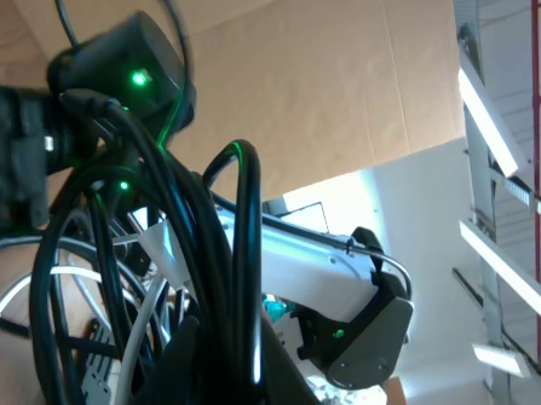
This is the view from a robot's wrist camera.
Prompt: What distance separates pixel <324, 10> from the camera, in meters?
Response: 0.77 meters

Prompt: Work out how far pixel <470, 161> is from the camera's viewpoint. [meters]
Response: 4.21 meters

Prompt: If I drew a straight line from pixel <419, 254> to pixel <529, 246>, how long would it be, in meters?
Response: 1.02 meters

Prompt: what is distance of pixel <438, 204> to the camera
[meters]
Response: 4.43 meters

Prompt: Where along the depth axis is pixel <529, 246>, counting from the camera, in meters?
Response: 4.08 meters

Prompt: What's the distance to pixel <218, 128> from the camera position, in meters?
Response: 0.86 meters

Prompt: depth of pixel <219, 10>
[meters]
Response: 0.75 meters

